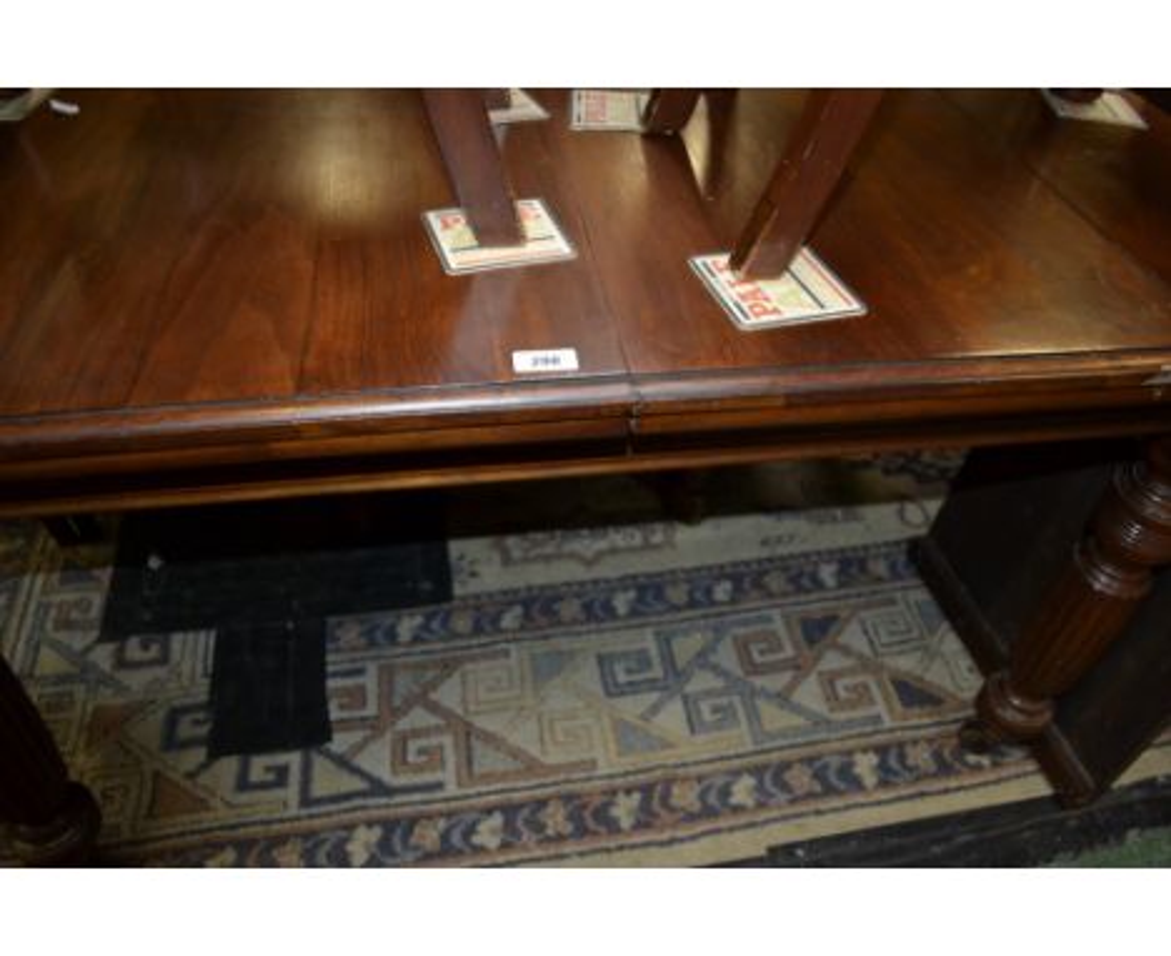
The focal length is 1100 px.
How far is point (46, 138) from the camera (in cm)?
87.3
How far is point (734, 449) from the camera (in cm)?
75.3
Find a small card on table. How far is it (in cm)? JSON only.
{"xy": [779, 294], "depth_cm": 75.8}
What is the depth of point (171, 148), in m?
0.872
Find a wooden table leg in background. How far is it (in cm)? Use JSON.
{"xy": [474, 163], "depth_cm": 74.6}
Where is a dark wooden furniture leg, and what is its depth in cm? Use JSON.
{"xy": [804, 181], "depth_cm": 73.5}
